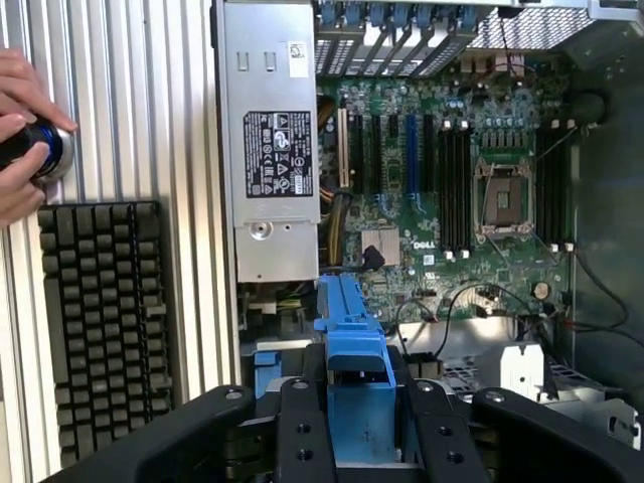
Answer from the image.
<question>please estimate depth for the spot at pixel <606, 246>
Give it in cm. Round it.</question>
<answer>44</answer>
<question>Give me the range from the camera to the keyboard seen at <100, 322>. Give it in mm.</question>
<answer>426</answer>
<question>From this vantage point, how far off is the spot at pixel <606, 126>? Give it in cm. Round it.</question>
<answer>44</answer>
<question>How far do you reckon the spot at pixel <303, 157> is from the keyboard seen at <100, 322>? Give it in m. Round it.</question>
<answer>0.30</answer>
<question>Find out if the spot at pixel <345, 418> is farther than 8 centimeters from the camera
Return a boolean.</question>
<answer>true</answer>
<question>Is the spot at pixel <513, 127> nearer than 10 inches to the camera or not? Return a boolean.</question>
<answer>false</answer>
